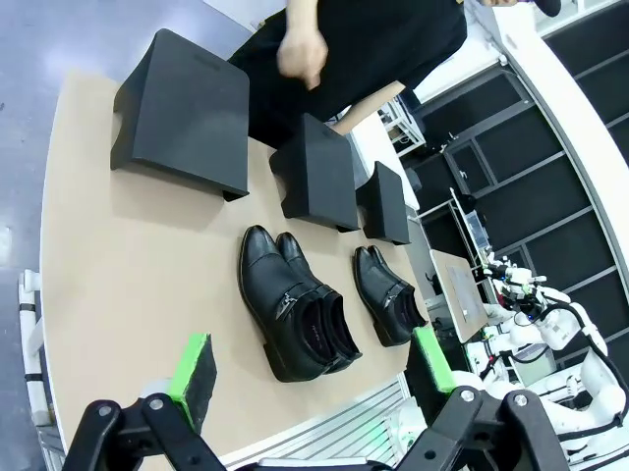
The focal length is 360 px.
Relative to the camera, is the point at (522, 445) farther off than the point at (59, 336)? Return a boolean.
false

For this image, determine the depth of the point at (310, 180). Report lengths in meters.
0.742

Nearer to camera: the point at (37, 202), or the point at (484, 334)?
point at (37, 202)

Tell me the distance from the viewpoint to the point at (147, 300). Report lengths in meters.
0.419

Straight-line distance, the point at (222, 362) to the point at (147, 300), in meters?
0.137

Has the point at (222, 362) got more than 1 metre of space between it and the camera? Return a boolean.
false

